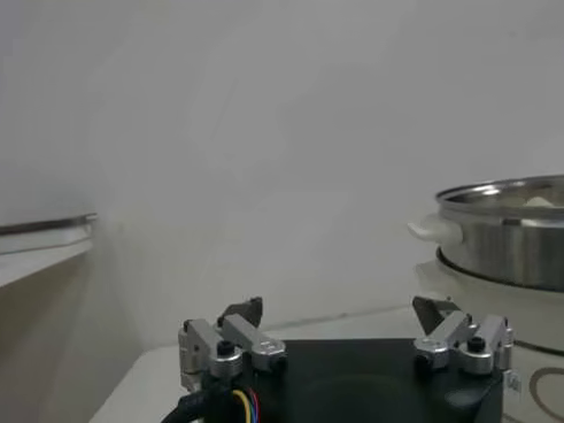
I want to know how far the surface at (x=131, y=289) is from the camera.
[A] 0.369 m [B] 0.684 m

B

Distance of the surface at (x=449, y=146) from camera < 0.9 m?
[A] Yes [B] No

A

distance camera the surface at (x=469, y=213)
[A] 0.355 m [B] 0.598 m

A

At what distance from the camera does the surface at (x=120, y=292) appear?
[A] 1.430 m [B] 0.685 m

B

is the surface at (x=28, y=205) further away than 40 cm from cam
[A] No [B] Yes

B

